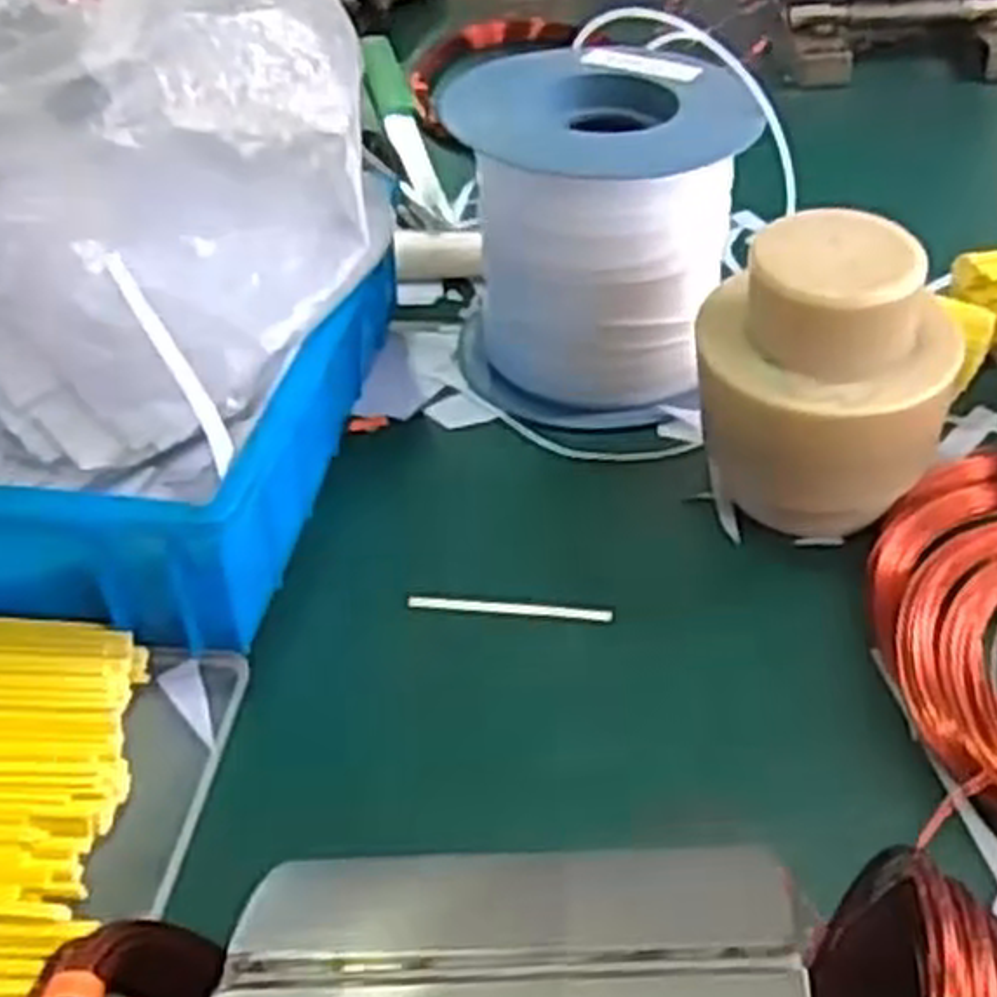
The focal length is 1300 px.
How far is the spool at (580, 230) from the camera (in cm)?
65.5
